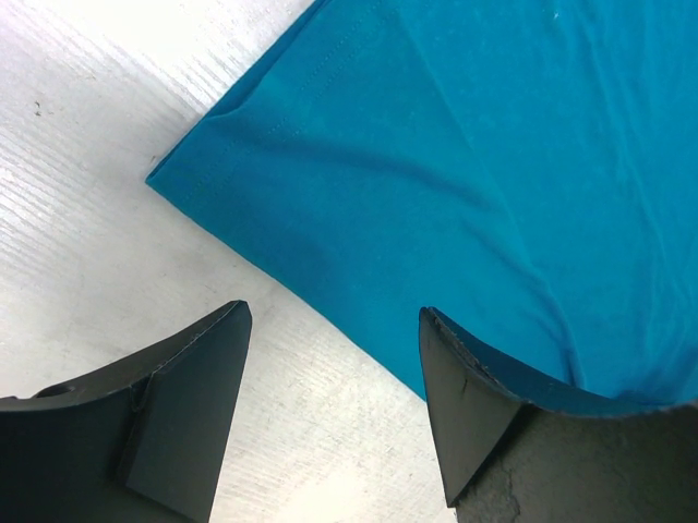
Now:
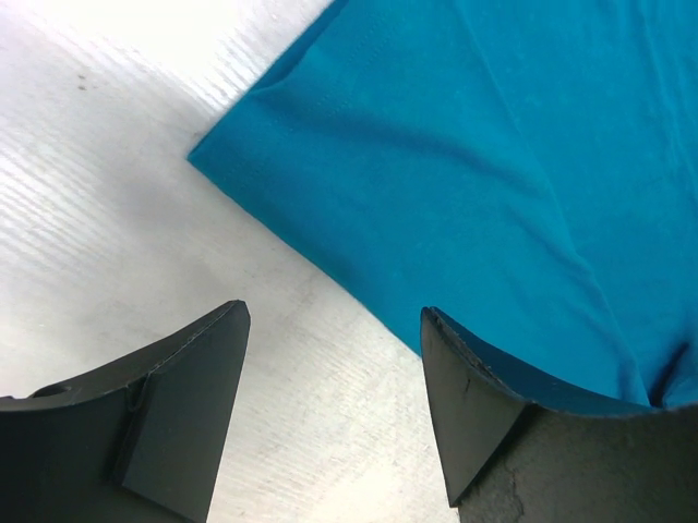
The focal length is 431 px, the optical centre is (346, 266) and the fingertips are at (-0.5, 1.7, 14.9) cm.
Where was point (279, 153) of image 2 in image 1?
[237, 175]
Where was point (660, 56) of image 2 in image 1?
[607, 77]
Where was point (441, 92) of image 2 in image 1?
[395, 114]
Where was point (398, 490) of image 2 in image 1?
[363, 490]
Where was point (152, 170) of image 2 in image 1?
[110, 192]
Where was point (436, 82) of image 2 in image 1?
[391, 105]
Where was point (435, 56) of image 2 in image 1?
[389, 80]
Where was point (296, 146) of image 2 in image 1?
[253, 168]
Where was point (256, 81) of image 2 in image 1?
[213, 105]
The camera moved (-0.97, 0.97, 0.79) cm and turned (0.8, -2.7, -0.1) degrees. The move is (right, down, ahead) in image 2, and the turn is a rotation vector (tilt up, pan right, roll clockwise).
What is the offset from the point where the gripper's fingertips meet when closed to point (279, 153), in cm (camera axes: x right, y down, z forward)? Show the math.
Same point in image 1: (237, 175)
Lens distortion: small
Without the rotation = (237, 175) rotated by (-0.8, 2.7, 0.1) degrees = (259, 182)
Disparity in y = 182 − 153 = 29 px
Pixels from centre = 182 − 266 = -84 px
Depth = (focal length × move down − pixels from centre × move ahead) ÷ disparity = (431 × 0.97 − (-84) × 0.79) ÷ 29 = (418.07 − (-66.36)) ÷ 29 = 484.43 ÷ 29 = 16.7 cm
Right of the camera = (x − centre x) × depth ÷ focal length = (279 − 346) × 16.7 ÷ 431 = -2.6 cm
Down from the camera = (y − centre y) × depth ÷ focal length = (153 − 266) × 16.7 ÷ 431 = -4.4 cm
Offset = (right, down, depth) − fingertips = (-2.6, -4.4, 16.7) − (-0.5, 1.7, 14.9) = (-2.1, -6.1, 1.8) cm
Between the fingers? no
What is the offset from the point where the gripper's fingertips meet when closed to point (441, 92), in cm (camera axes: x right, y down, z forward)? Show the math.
Same point in image 1: (395, 114)
Lens distortion: small
Without the rotation = (395, 114) rotated by (-0.8, 2.7, 0.1) degrees = (416, 120)
Disparity in y = 120 − 92 = 28 px
Pixels from centre = 120 − 266 = -146 px
Depth = (focal length × move down − pixels from centre × move ahead) ÷ disparity = (431 × 0.97 − (-146) × 0.79) ÷ 28 = (418.07 − (-115.34)) ÷ 28 = 533.41 ÷ 28 = 19.1 cm
Right of the camera = (x − centre x) × depth ÷ focal length = (441 − 346) × 19.1 ÷ 431 = 4.2 cm
Down from the camera = (y − centre y) × depth ÷ focal length = (92 − 266) × 19.1 ÷ 431 = -7.7 cm
Offset = (right, down, depth) − fingertips = (4.2, -7.7, 19.1) − (-0.5, 1.7, 14.9) = (4.7, -9.4, 4.2) cm
Between the fingers? no
